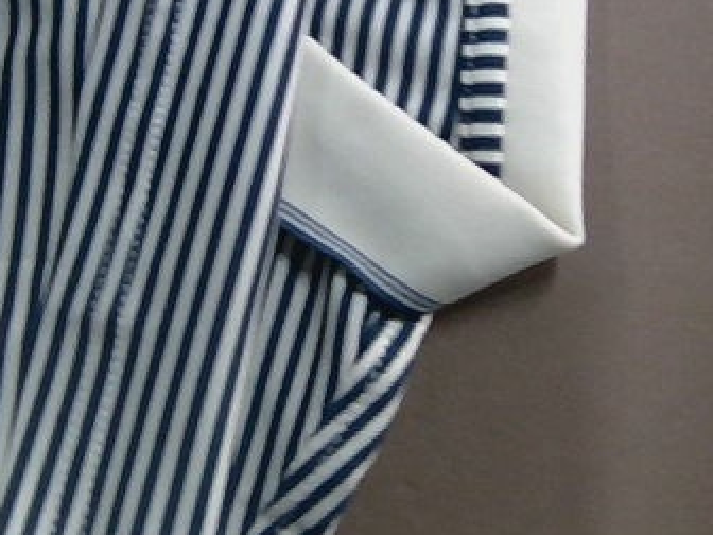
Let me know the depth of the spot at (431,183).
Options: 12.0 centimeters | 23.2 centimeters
23.2 centimeters
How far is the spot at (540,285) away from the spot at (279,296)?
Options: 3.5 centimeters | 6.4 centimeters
6.4 centimeters
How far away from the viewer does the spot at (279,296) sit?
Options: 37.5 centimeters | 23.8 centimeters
23.8 centimeters
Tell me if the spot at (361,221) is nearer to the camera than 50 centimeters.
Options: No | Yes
Yes
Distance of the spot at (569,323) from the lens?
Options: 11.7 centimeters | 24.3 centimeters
24.3 centimeters
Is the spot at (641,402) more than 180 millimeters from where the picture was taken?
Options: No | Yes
Yes
